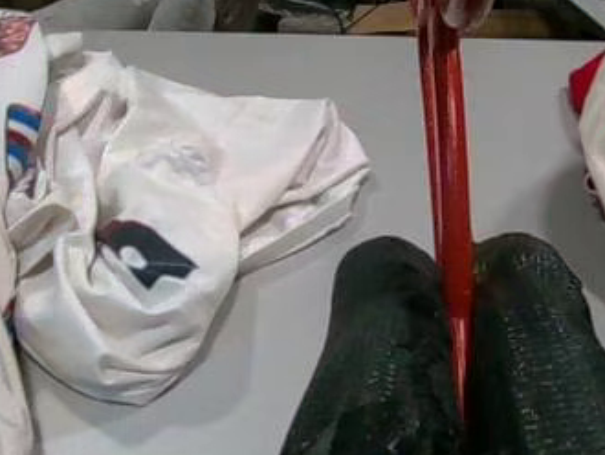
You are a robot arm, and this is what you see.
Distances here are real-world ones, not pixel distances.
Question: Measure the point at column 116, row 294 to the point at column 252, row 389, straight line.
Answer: Roughly 68 millimetres.

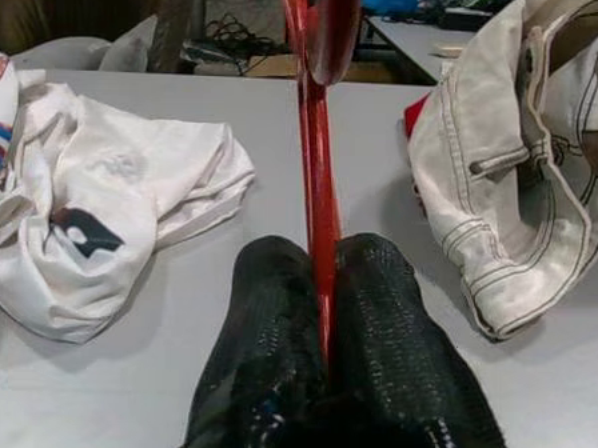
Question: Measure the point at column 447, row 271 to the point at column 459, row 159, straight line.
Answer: Roughly 80 millimetres.

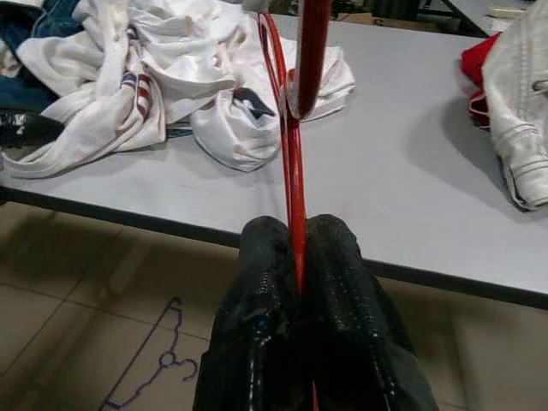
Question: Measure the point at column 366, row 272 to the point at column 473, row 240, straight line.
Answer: Roughly 236 millimetres.

